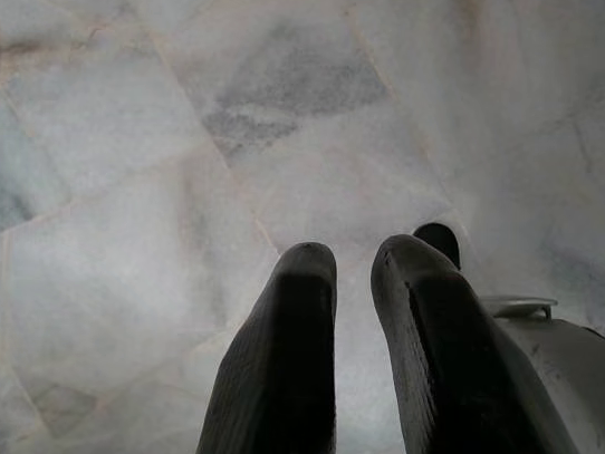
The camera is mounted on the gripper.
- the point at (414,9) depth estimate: 61.7cm
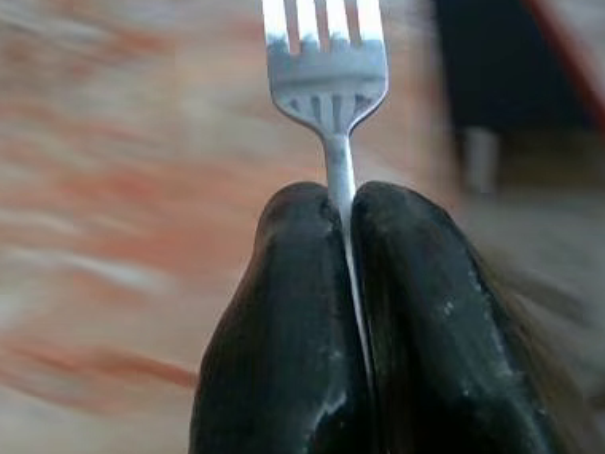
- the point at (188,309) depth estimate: 25.8cm
